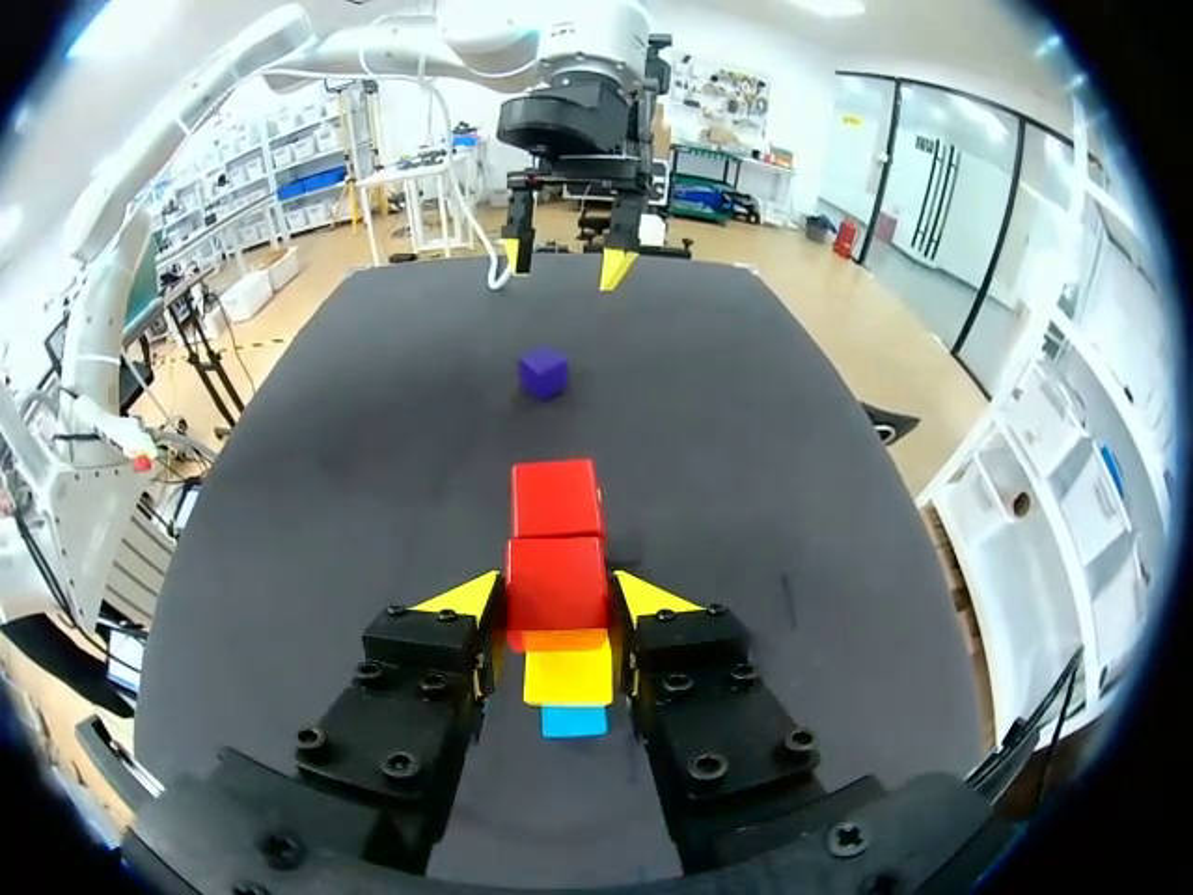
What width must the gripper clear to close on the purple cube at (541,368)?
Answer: 4.2 cm.
